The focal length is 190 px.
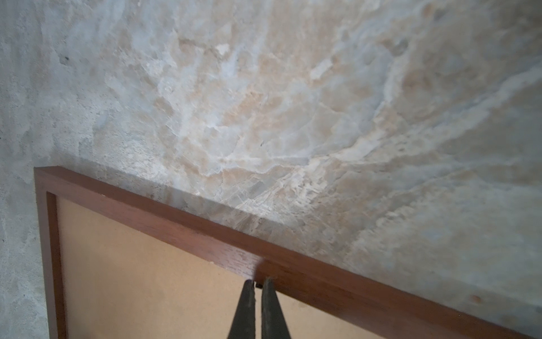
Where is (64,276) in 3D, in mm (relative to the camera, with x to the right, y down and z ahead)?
(-193, 86, 184)

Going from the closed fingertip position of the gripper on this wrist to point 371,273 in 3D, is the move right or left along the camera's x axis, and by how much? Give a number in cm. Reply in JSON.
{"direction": "right", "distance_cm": 5.7}

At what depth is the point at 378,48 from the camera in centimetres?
8.3

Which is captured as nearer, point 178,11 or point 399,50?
point 399,50

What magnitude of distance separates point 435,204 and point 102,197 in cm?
19.7

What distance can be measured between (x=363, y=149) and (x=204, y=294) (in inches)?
5.01

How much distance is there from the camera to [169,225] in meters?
0.117

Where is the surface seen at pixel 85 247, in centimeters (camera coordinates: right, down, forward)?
(-15.3, 5.3, 16.5)

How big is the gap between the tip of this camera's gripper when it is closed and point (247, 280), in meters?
0.009

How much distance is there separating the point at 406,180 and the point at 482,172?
0.084 ft

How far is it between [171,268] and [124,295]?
64 mm

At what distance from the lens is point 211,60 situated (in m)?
0.110

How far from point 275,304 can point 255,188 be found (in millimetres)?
56

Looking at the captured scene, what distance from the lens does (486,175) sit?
0.077 m

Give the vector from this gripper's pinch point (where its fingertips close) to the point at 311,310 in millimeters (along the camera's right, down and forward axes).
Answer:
(28, 15, 10)

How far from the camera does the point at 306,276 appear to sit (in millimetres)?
92

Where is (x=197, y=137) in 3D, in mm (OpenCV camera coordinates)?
(-41, -26, 121)

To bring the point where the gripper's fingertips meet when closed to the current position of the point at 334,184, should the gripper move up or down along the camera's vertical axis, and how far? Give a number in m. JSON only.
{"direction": "up", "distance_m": 0.049}

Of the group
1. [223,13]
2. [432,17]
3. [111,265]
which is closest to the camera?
[432,17]

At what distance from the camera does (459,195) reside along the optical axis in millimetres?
81

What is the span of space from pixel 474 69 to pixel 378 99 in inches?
1.30

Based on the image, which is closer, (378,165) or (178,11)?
(378,165)

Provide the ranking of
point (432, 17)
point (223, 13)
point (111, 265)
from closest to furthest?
point (432, 17) → point (223, 13) → point (111, 265)

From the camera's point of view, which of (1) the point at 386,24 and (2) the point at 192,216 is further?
(2) the point at 192,216

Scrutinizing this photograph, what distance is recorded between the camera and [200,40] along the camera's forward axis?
11.1 cm

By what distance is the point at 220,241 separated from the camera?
0.346 ft

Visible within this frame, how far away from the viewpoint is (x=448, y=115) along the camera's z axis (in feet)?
0.257
